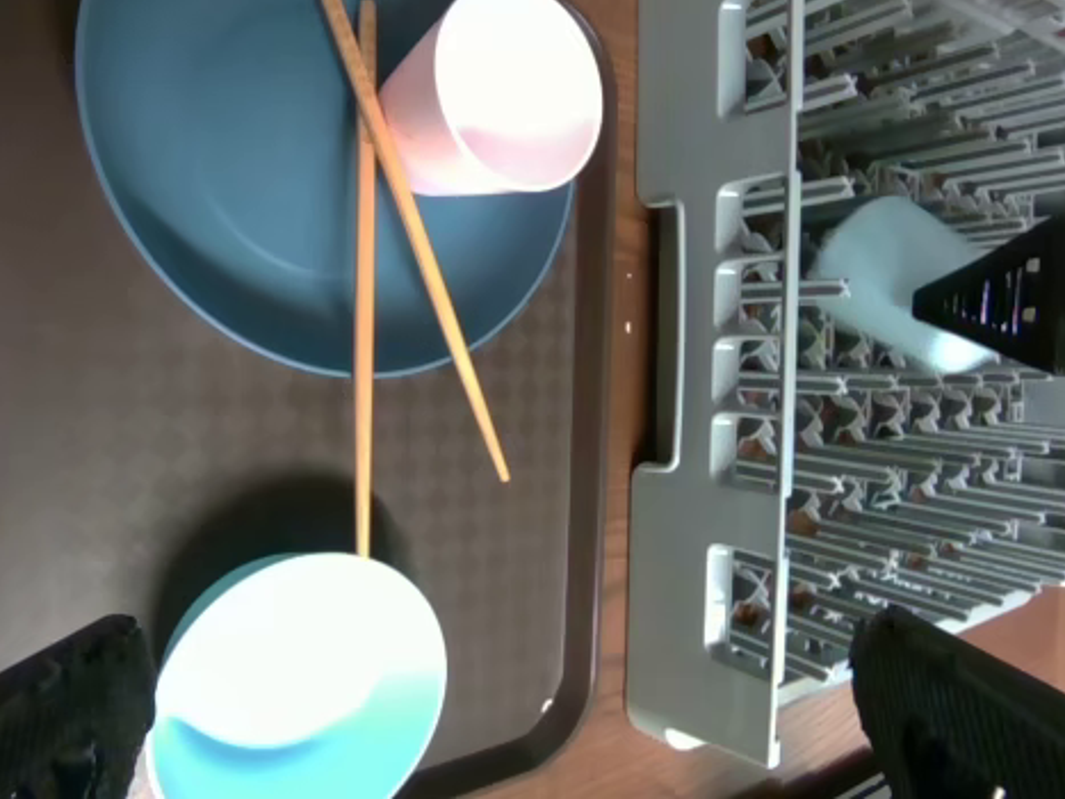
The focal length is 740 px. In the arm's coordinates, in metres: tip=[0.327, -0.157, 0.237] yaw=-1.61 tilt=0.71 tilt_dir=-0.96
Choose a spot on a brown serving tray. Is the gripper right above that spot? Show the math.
Brown serving tray: at (106, 453)
Going straight down, the gripper lands at: (151, 448)
Offset right in the image ≈ -0.016 m
Offset up in the image ≈ -0.001 m
Image right, in the arm's axes = (cos(yaw), sin(yaw)) = (cos(-1.61), sin(-1.61)) = (-0.039, -0.999)
Image up, in the arm's axes = (-sin(yaw), cos(yaw)) = (0.999, -0.039)
Move = offset right × image right + offset up × image up = -0.016 × (-0.039, -0.999) + (-0.001) × (0.999, -0.039) = (0.000, 0.016) m
Target = tip + move = (0.327, -0.157) + (0.000, 0.016) = (0.327, -0.141) m
Length of the move = √(0.000² + 0.016²) = 0.016 m
Lined up (within 0.02 m)? 0.016 < 0.02, so yes
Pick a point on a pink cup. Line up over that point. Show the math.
Pink cup: at (496, 90)
Going straight down, the gripper lands at: (151, 448)
Offset right in the image ≈ 0.114 m
Offset up in the image ≈ 0.142 m
Image right, in the arm's axes = (cos(yaw), sin(yaw)) = (cos(-1.61), sin(-1.61)) = (-0.039, -0.999)
Image up, in the arm's axes = (-sin(yaw), cos(yaw)) = (0.999, -0.039)
Move = offset right × image right + offset up × image up = 0.114 × (-0.039, -0.999) + 0.142 × (0.999, -0.039) = (0.137, -0.119) m
Target = tip + move = (0.327, -0.157) + (0.137, -0.119) = (0.464, -0.276) m
Length of the move = √(0.137² + (-0.119)²) = 0.181 m
Lined up before moving (within 0.02 m)? 0.181 ≥ 0.02, so no
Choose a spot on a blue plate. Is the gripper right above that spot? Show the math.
Blue plate: at (215, 103)
Going straight down, the gripper lands at: (151, 448)
Offset right in the image ≈ 0.025 m
Offset up in the image ≈ 0.138 m
Image right, in the arm's axes = (cos(yaw), sin(yaw)) = (cos(-1.61), sin(-1.61)) = (-0.039, -0.999)
Image up, in the arm's axes = (-sin(yaw), cos(yaw)) = (0.999, -0.039)
Move = offset right × image right + offset up × image up = 0.025 × (-0.039, -0.999) + 0.138 × (0.999, -0.039) = (0.137, -0.030) m
Target = tip + move = (0.327, -0.157) + (0.137, -0.030) = (0.464, -0.187) m
Length of the move = √(0.137² + (-0.030)²) = 0.140 m
Lined up (within 0.02 m)? 0.140 ≥ 0.02, so no
